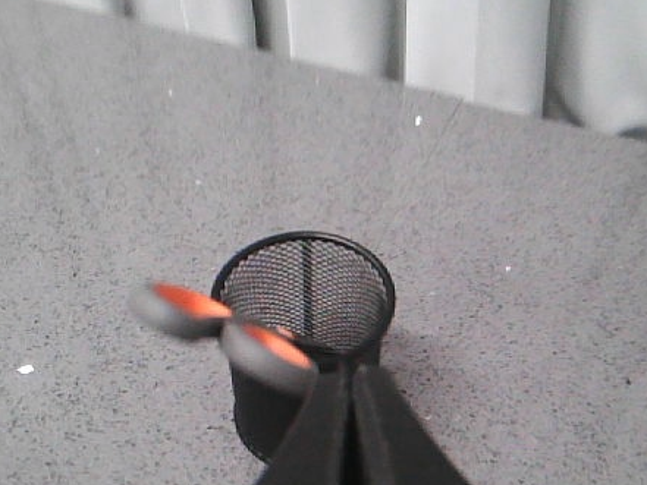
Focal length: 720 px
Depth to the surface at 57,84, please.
Maybe 26.3 inches.

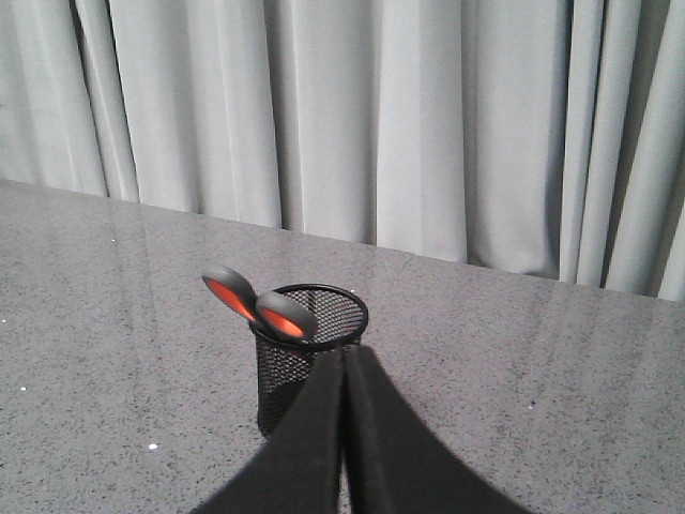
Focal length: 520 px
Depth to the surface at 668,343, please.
Maybe 20.9 inches.

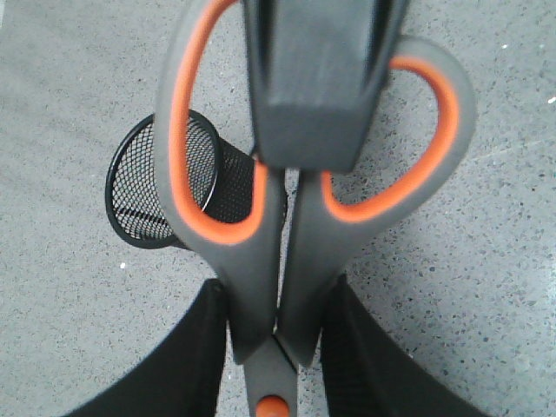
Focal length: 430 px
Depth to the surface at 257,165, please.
Maybe 3.6 inches.

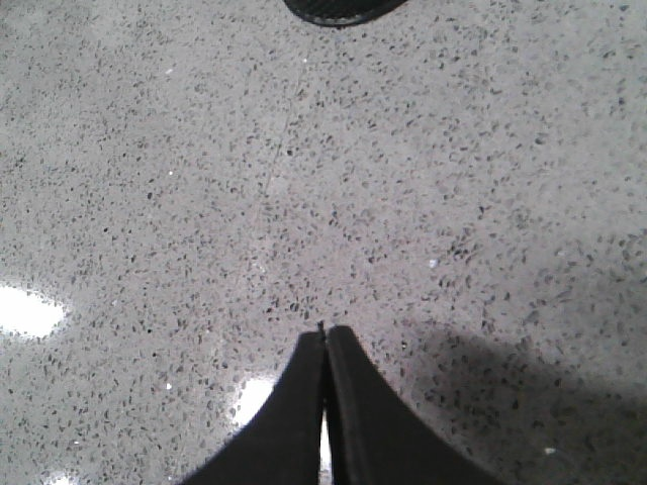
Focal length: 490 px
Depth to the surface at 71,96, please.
Maybe 11.2 inches.

